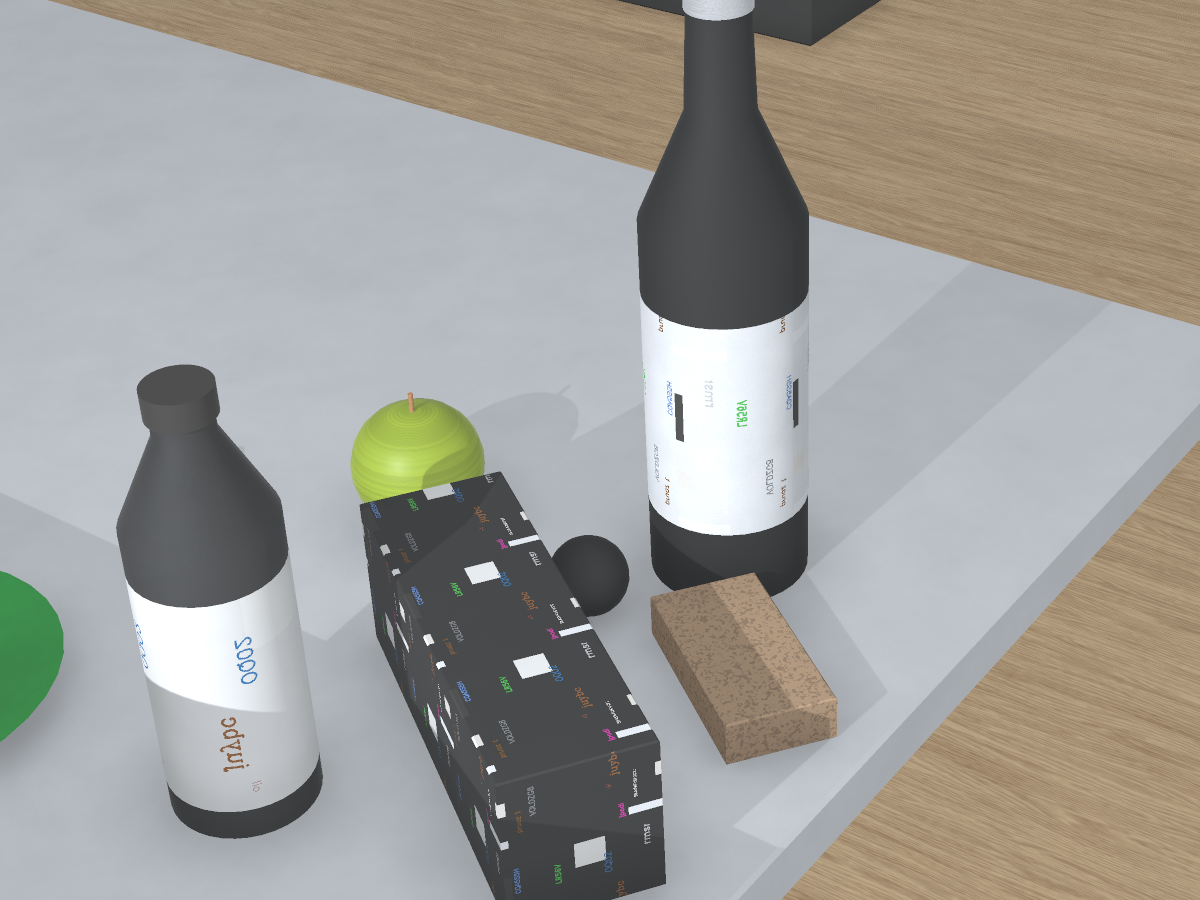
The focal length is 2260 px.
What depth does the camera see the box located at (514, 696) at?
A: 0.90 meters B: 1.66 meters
A: 0.90 meters
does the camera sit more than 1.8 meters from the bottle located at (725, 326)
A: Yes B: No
B: No
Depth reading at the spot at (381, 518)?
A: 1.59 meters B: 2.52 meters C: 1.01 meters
C: 1.01 meters
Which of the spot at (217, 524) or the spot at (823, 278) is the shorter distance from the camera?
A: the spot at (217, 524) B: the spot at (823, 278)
A: the spot at (217, 524)
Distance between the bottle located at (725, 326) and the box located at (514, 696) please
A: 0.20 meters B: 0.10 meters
A: 0.20 meters
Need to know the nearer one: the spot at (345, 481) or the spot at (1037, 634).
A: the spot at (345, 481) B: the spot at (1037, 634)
A: the spot at (345, 481)
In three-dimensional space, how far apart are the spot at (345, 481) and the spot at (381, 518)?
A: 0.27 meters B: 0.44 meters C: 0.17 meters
C: 0.17 meters
